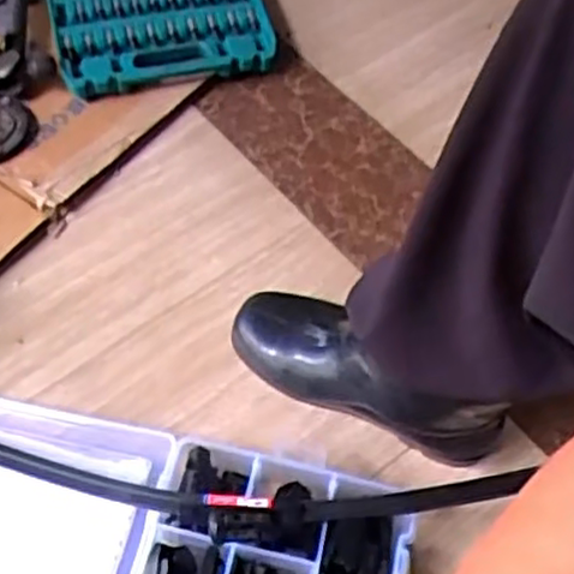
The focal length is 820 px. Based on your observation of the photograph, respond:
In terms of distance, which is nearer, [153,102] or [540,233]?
[540,233]

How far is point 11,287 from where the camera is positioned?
0.787 meters

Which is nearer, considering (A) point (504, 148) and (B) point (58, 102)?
(A) point (504, 148)

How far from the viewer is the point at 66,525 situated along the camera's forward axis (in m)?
0.661

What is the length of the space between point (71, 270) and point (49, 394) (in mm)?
130

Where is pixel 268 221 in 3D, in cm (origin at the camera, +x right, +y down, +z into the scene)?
(-2.0, -6.8, 84.9)

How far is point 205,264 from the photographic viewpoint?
2.698ft

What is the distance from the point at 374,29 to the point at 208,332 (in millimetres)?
481

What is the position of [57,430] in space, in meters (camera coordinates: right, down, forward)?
(-0.201, 0.125, 0.707)

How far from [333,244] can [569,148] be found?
444 mm

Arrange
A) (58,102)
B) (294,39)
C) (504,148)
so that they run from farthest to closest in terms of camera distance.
(294,39) > (58,102) > (504,148)

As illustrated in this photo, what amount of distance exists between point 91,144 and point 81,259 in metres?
0.147

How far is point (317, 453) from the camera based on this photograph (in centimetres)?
69.0

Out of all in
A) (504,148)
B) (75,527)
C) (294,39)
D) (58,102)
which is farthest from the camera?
(294,39)

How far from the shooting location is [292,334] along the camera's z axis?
72.1cm

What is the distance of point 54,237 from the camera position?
0.816 meters

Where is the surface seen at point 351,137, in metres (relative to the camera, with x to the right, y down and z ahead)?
(0.073, -0.170, 0.929)

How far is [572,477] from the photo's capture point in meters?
0.340

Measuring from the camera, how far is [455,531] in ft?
2.254

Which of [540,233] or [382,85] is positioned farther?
[382,85]

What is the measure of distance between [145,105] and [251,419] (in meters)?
0.391

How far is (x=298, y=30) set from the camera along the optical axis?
1013mm

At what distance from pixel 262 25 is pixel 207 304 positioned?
0.373 metres
